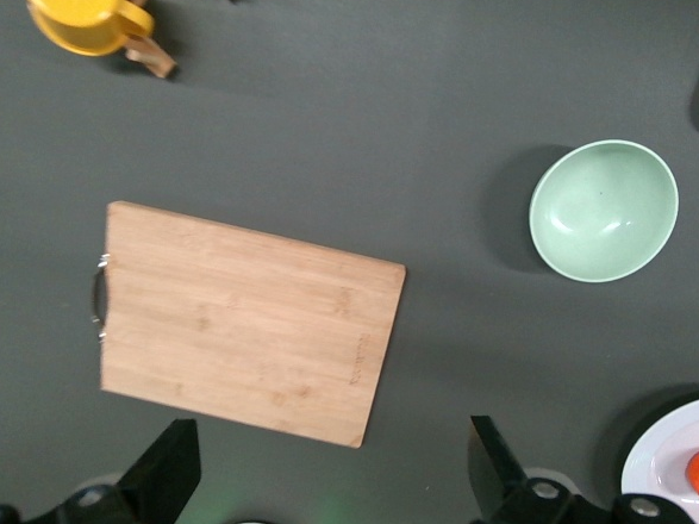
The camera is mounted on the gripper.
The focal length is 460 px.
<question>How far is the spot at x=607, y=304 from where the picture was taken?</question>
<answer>0.499 m</answer>
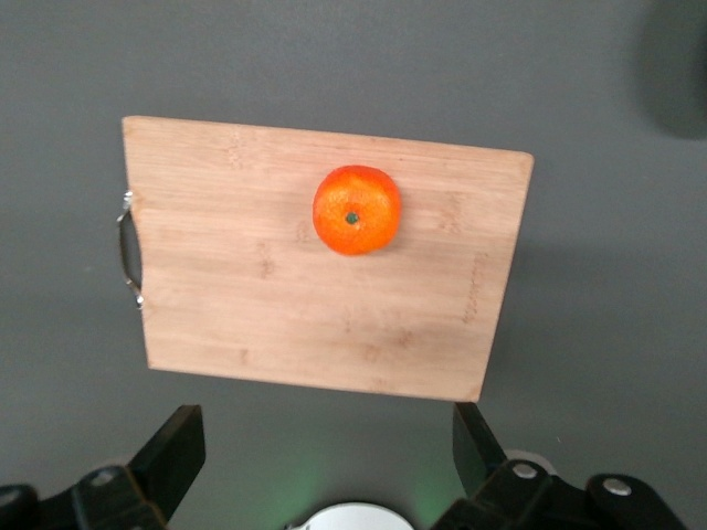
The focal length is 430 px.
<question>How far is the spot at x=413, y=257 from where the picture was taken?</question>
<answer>0.373 m</answer>
